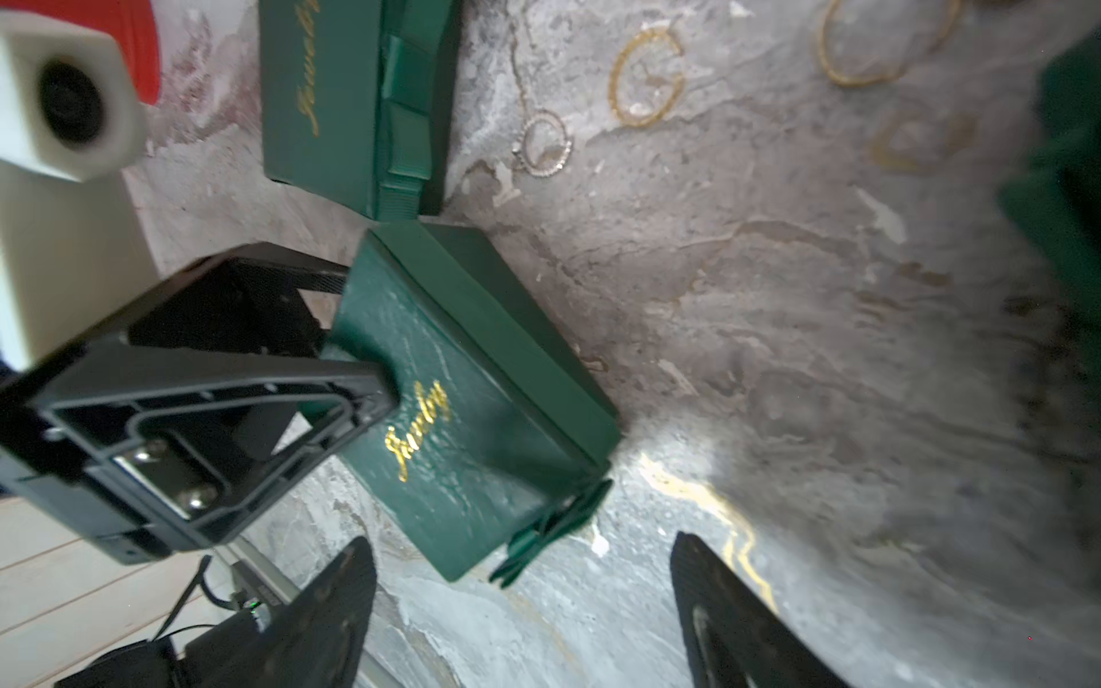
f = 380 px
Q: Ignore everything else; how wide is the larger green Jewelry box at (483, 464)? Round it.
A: 0.10 meters.
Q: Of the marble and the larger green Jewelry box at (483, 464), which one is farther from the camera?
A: The larger green Jewelry box.
